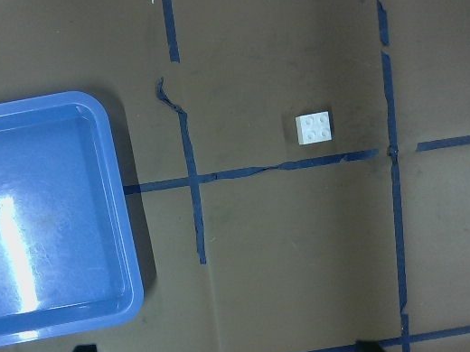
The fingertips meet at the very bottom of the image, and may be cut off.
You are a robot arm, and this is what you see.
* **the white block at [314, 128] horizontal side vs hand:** right
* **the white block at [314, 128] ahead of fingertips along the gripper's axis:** 31.9 centimeters
